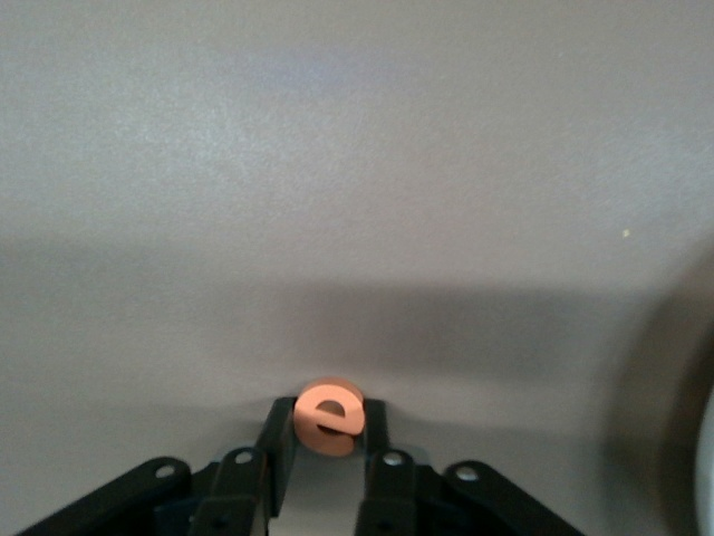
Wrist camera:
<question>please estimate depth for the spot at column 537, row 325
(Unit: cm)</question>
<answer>around 15.5 cm</answer>
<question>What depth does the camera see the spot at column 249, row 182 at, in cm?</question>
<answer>around 15.2 cm</answer>
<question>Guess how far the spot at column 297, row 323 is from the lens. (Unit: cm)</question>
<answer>around 15.6 cm</answer>
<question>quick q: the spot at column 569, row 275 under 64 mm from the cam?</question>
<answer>no</answer>
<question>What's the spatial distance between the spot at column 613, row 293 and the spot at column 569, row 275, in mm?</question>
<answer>around 17 mm</answer>
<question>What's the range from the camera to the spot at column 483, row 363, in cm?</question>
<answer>around 15.6 cm</answer>
